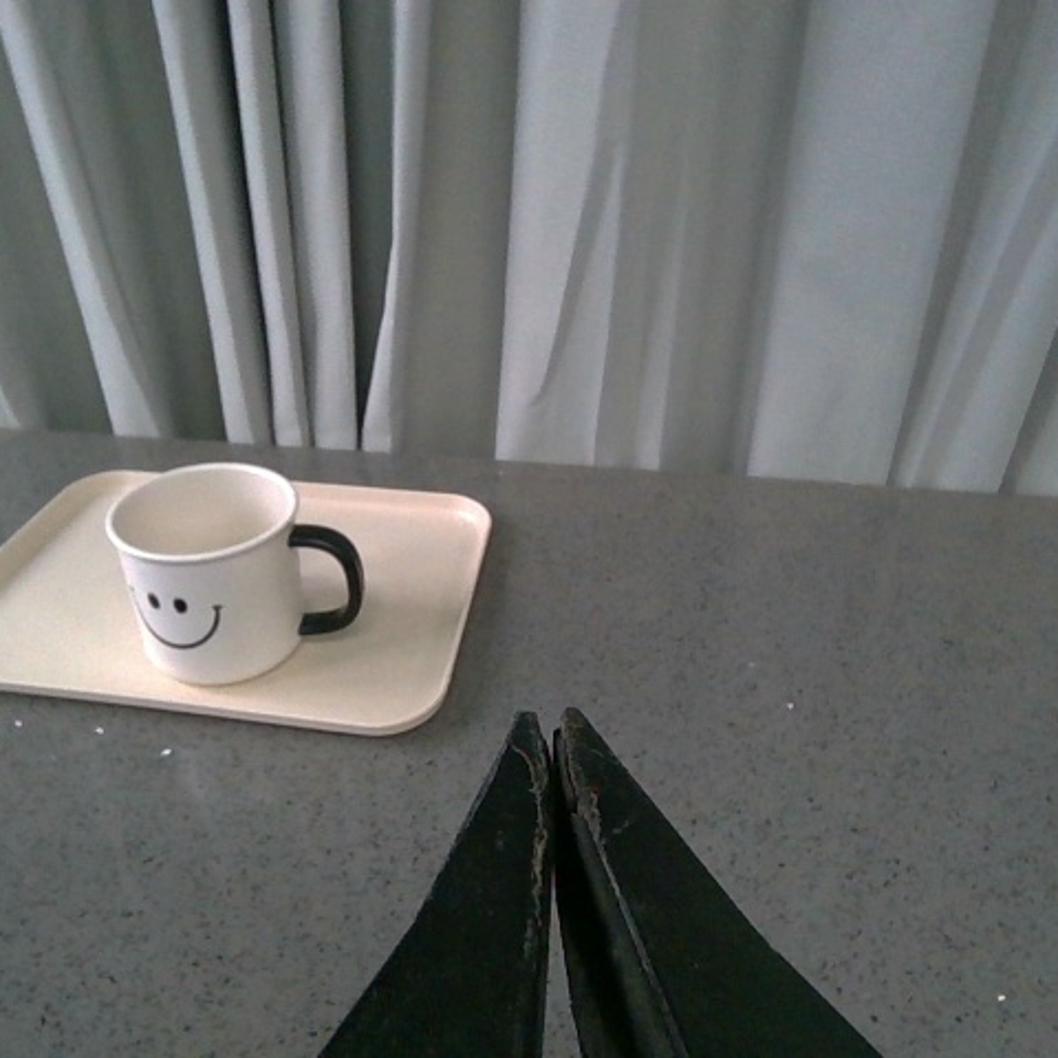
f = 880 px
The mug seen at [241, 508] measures 4.2 inches across.
